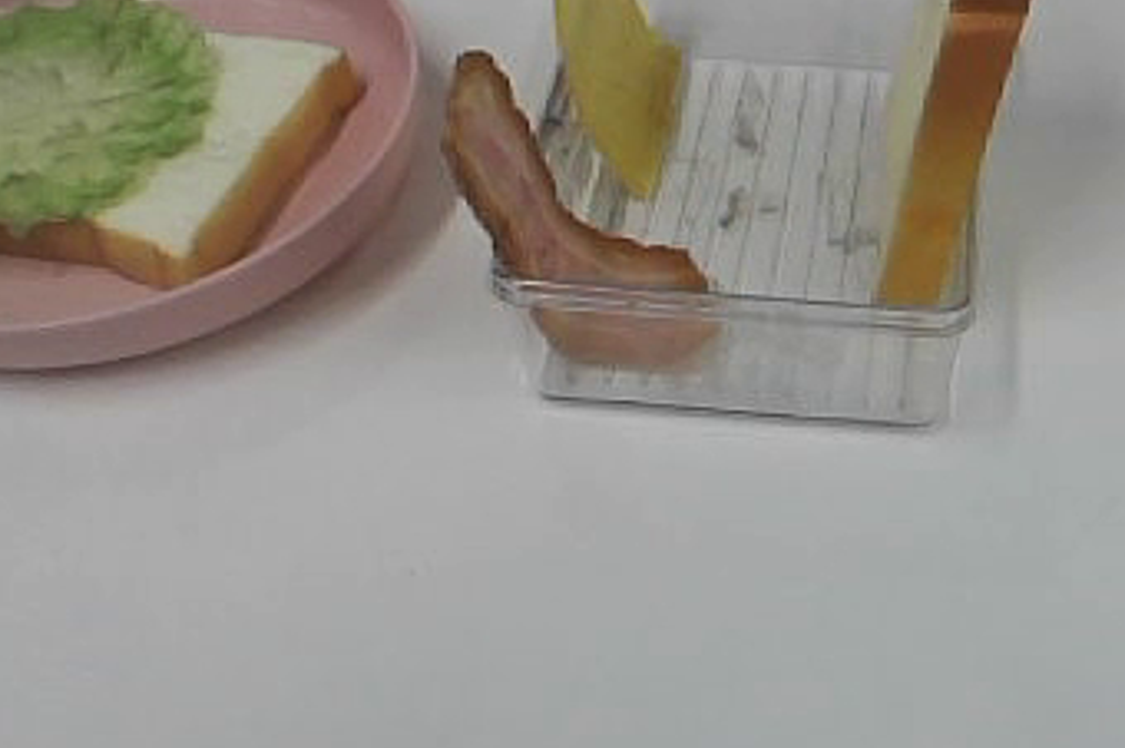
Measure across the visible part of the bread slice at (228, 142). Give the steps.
True size ≈ 11.0 cm
Edge pixels: (74, 259), (343, 56)
Size in pixels = √((343 - 74)² + (259 - 56)²) = 337 px
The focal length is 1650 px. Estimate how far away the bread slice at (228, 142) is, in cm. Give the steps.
Depth = focal length × true size / size in pixels = 1650 × 11.0 / 337 = 53.9 cm
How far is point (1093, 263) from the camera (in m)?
0.517
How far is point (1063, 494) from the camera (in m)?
0.456
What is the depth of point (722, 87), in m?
0.575
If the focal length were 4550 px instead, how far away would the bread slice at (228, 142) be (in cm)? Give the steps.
Depth = focal length × true size / size in pixels = 4550 × 11.0 / 337 = 148.5 cm
